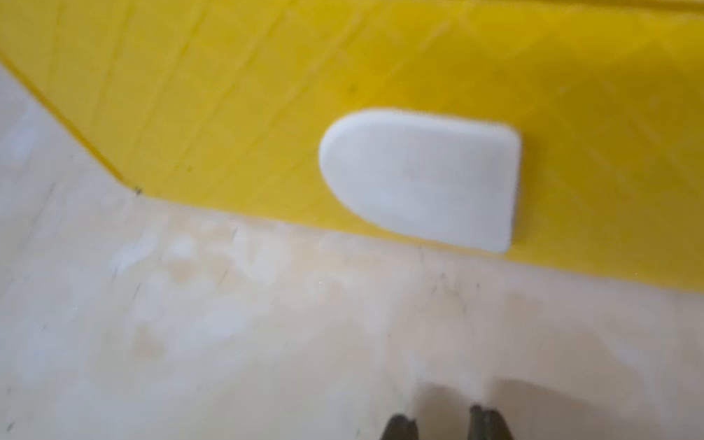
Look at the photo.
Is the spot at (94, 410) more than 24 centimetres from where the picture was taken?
no

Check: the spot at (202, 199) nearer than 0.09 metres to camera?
no

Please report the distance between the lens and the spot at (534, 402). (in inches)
4 inches

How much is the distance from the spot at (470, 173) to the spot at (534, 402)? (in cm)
5 centimetres

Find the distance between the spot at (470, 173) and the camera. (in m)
0.08 metres

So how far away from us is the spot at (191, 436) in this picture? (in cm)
12 centimetres

